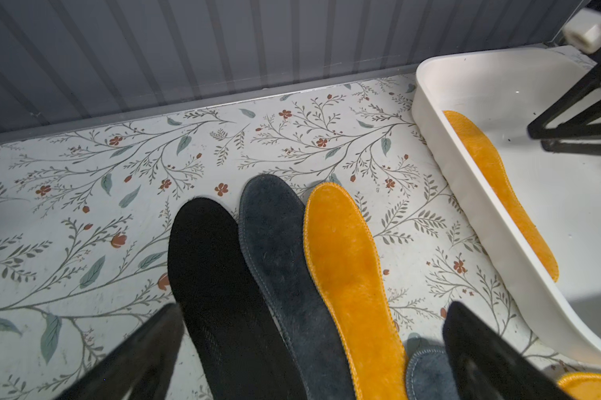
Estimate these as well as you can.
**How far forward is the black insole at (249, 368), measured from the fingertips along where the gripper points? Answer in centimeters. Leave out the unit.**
6.7

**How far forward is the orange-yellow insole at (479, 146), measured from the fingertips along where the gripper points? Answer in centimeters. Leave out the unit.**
25.7

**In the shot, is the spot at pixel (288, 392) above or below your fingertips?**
below

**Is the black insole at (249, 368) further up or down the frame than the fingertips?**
down

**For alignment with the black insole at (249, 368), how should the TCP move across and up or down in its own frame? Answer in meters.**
left: 0.053 and down: 0.160

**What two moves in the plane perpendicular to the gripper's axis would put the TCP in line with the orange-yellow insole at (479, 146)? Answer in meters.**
right: 0.218 and down: 0.048

